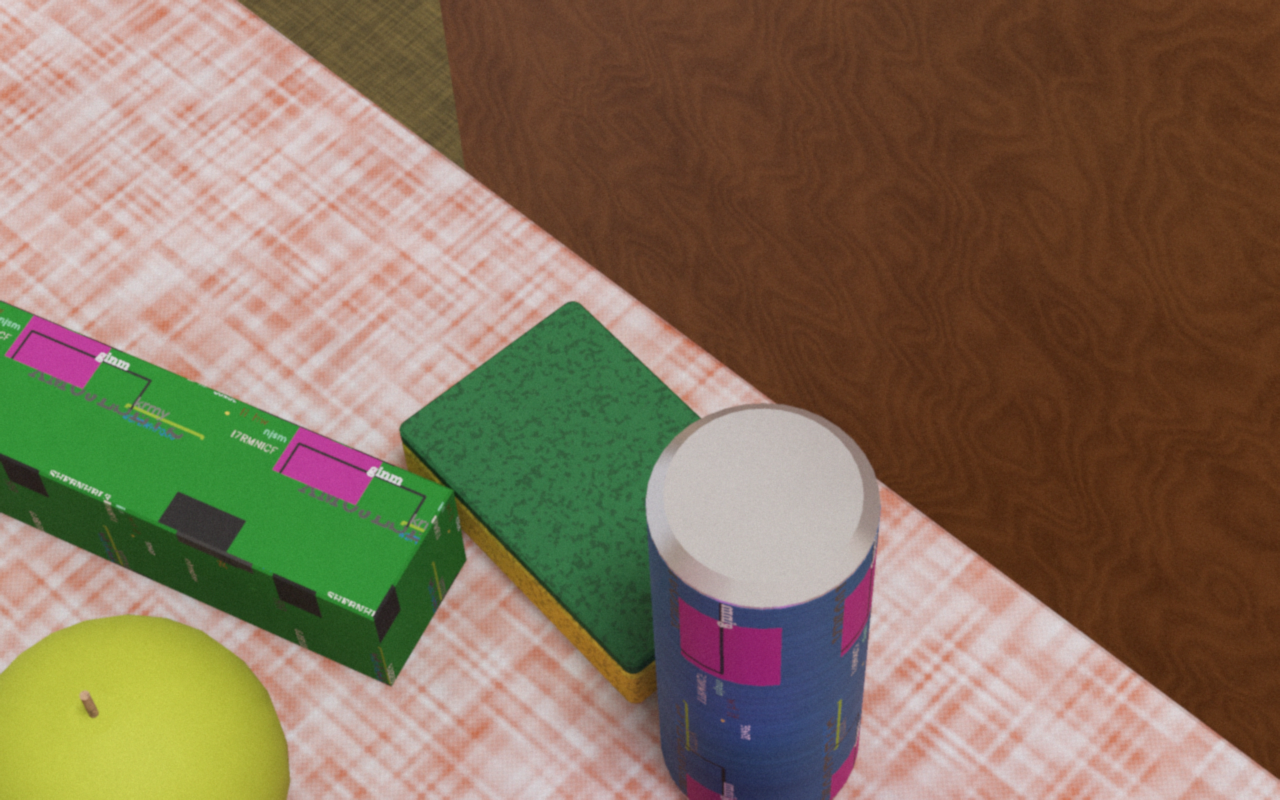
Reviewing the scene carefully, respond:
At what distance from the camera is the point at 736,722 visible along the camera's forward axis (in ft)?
2.03

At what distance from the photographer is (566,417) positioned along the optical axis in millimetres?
717

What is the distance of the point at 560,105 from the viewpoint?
41.35 inches

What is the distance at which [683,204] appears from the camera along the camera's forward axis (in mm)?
1031

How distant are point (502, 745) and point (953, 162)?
0.28 metres

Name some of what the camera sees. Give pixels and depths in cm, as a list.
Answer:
- sponge (561,480): 70.6 cm

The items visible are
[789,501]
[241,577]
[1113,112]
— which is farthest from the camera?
[1113,112]

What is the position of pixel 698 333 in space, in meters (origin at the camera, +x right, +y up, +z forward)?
(0.025, 0.029, 1.103)

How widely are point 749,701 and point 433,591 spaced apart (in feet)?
0.42

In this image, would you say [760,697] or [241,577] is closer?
[760,697]

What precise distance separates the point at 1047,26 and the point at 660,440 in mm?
183

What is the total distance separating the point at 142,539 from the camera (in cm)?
69.9

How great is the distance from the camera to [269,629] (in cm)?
71.0

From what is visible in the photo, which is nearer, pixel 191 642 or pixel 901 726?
pixel 191 642

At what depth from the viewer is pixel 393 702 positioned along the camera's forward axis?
27.58 inches

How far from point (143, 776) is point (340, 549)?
92 mm

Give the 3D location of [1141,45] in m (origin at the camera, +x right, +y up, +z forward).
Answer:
(0.146, 0.104, 0.750)

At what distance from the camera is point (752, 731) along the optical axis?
2.041ft
